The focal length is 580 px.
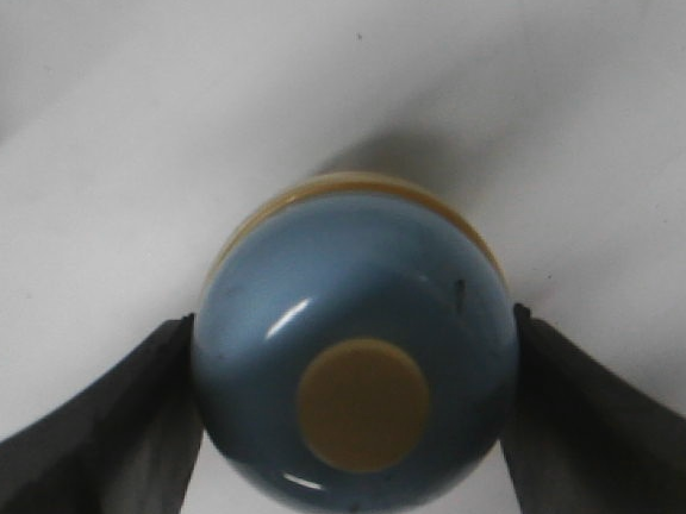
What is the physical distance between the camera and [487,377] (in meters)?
0.093

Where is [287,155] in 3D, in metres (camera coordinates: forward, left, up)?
(0.161, 0.015, 0.028)

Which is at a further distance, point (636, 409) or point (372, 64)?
point (372, 64)

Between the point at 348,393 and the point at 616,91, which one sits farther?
the point at 616,91

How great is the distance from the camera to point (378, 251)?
88 millimetres

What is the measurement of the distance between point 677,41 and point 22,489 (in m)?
0.176

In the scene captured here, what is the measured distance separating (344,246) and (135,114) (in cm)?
10.1

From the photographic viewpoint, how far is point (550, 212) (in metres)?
0.159

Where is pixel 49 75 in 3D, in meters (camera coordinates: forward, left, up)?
(0.163, 0.082, 0.051)

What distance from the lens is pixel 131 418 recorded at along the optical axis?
0.279ft

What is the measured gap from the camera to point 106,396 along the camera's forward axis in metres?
0.086

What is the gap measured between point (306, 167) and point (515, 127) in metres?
0.058

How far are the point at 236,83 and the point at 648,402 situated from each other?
12.7 centimetres

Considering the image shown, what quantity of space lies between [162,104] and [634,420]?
0.138 m

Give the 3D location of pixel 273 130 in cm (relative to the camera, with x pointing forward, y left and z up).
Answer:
(16.1, 1.9, 3.5)

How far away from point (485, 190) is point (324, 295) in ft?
0.287

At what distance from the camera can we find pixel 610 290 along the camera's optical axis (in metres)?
0.160

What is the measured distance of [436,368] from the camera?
0.293ft

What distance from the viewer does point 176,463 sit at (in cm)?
10.5

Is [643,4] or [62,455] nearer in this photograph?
[62,455]

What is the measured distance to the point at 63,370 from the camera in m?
0.167
